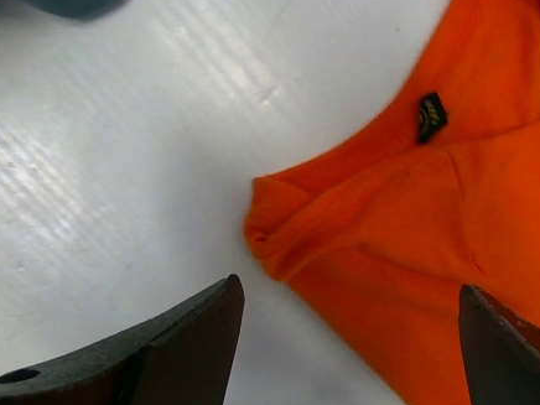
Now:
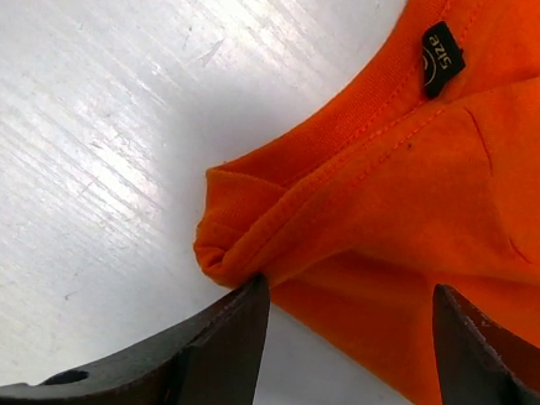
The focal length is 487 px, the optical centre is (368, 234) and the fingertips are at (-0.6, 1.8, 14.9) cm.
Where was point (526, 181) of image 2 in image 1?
[485, 211]
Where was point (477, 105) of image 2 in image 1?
[455, 152]
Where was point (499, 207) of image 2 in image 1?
[466, 229]
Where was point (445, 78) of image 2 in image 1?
[433, 130]
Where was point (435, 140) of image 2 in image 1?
[424, 172]
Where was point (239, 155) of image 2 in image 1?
[279, 170]
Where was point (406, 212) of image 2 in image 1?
[401, 224]
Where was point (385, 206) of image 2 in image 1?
[386, 217]
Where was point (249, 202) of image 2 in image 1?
[287, 202]
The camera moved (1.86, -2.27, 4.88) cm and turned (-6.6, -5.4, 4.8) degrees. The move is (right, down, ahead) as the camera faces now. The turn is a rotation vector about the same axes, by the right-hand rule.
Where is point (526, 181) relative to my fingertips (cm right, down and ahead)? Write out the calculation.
Match in image 1: (485, 211)
Lens distortion: small
Without the rotation = (485, 211) rotated by (6.6, 5.4, -4.8) degrees = (532, 141)
Shift in y = 141 - 181 = -40 px
Pixels from centre = 141 - 234 = -93 px
Depth = (focal length * move down - pixels from centre * move ahead) / shift = (487 * (-2.27) - (-93) * 4.88) / (-40) = (-1105.49 - (-453.84)) / (-40) = -651.65 / (-40) = 16.3 cm
Right of the camera = (x - centre x) * depth / focal length = (526 - 368) * 16.3 / 487 = 5.3 cm
Down from the camera = (y - centre y) * depth / focal length = (181 - 234) * 16.3 / 487 = -1.8 cm
Offset = (right, down, depth) - fingertips = (5.3, -1.8, 16.3) - (-0.6, 1.8, 14.9) = (5.9, -3.6, 1.4) cm
Would the fingertips close on that exact spot? no
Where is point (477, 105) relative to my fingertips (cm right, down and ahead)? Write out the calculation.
Match in image 1: (455, 152)
Lens distortion: small
Without the rotation = (455, 152) rotated by (6.6, 5.4, -4.8) degrees = (496, 81)
Shift in y = 81 - 105 = -24 px
Pixels from centre = 81 - 234 = -153 px
Depth = (focal length * move down - pixels from centre * move ahead) / shift = (487 * (-2.27) - (-153) * 4.88) / (-24) = (-1105.49 - (-746.64)) / (-24) = -358.85 / (-24) = 15.0 cm
Right of the camera = (x - centre x) * depth / focal length = (477 - 368) * 15.0 / 487 = 3.4 cm
Down from the camera = (y - centre y) * depth / focal length = (105 - 234) * 15.0 / 487 = -4.0 cm
Offset = (right, down, depth) - fingertips = (3.4, -4.0, 15.0) - (-0.6, 1.8, 14.9) = (4.0, -5.8, 0.1) cm
Would the fingertips close on that exact spot? no
